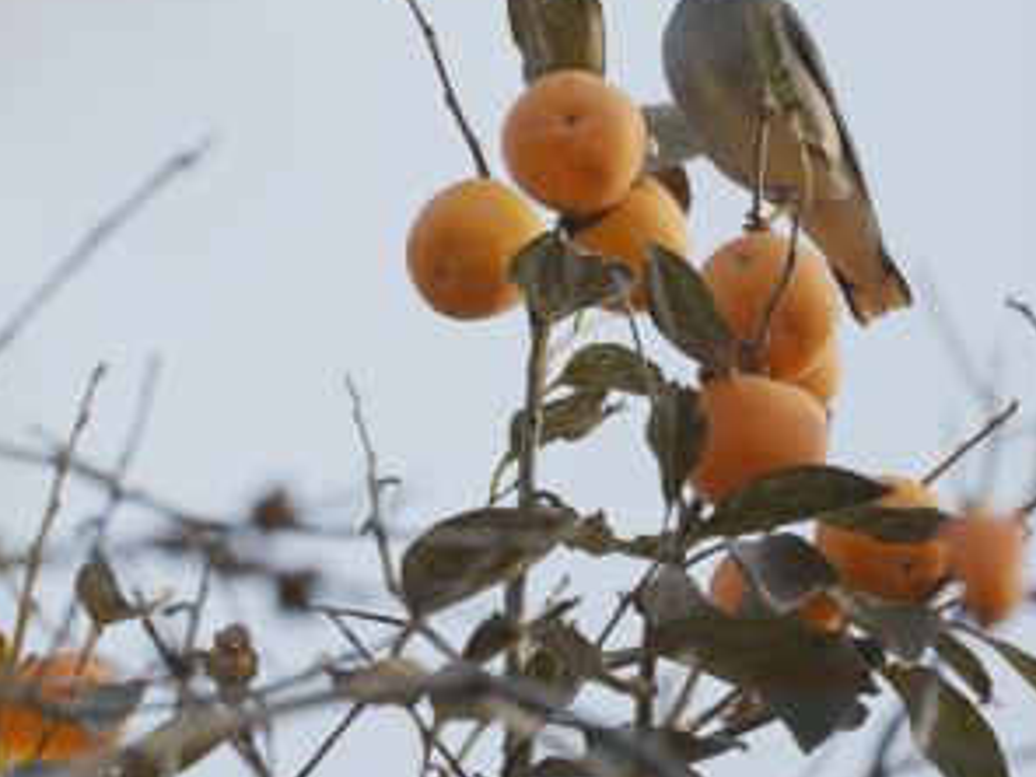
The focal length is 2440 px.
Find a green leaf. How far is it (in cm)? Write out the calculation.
Pixel: (764, 656)
Edges: (649, 635), (869, 673)
Size in the image = √((869 - 649)² + (673 - 635)²) = 223 px
Actual size ≈ 10.4 cm
Depth = focal length × actual size / size in the image = 2440 × 10.4 / 223 = 113.8 cm
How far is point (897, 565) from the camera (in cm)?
120.3
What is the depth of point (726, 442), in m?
1.230
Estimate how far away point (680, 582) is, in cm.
120.0
